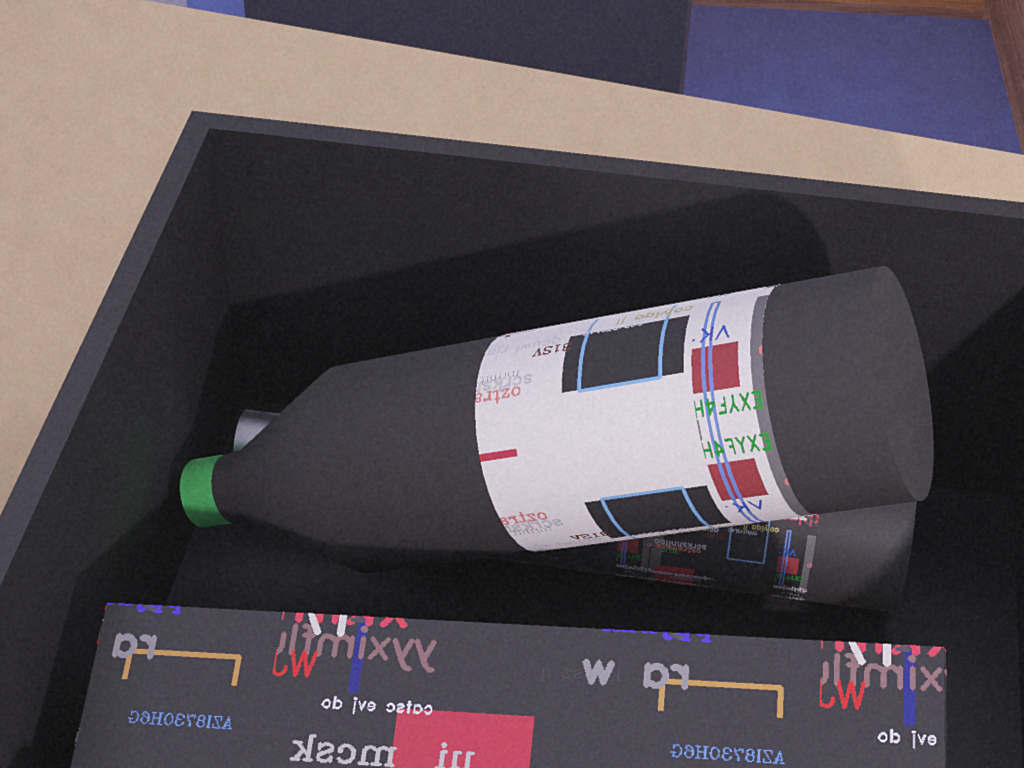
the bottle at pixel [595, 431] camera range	699 mm
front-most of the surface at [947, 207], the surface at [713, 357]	the surface at [713, 357]
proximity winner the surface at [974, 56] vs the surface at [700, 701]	the surface at [700, 701]
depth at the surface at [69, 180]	1063 mm
